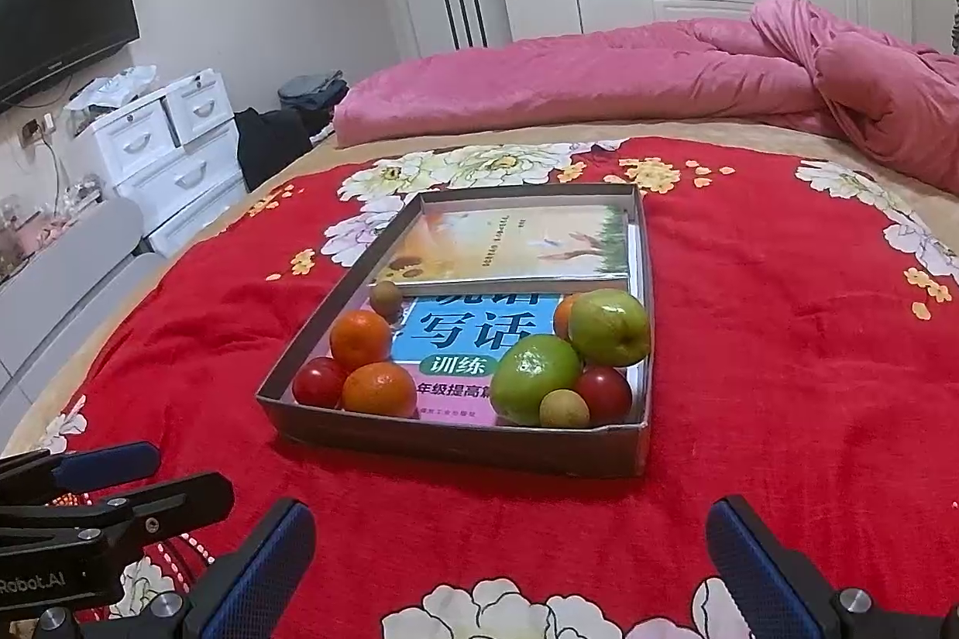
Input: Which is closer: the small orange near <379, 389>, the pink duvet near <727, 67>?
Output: Should be the small orange.
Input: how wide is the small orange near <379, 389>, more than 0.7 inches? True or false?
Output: true
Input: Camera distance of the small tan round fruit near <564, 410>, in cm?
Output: Close to 21.6 centimetres.
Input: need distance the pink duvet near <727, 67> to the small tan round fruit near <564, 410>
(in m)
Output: 0.736 metres or so.
